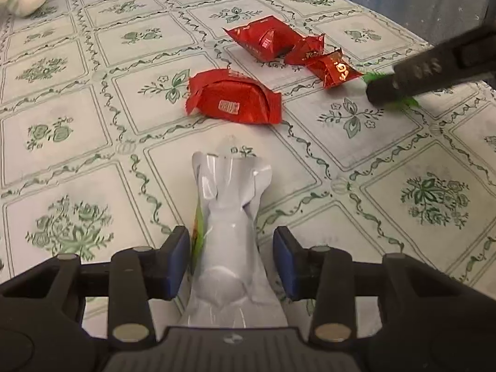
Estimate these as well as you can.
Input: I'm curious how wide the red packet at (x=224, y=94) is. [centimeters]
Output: About 3.1 centimeters.
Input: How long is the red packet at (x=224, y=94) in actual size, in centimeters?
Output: About 6.3 centimeters.
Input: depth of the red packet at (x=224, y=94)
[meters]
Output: About 0.219 meters.
